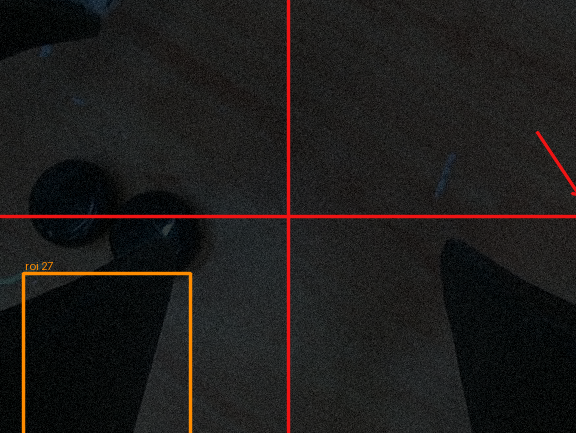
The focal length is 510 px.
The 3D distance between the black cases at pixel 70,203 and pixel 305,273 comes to 5 in.
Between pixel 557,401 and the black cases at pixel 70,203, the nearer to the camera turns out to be pixel 557,401.
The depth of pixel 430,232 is 11 in.
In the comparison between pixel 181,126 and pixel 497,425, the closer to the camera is pixel 497,425.
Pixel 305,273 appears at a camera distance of 11 in.
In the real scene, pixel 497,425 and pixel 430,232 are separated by 7 in, point to point.
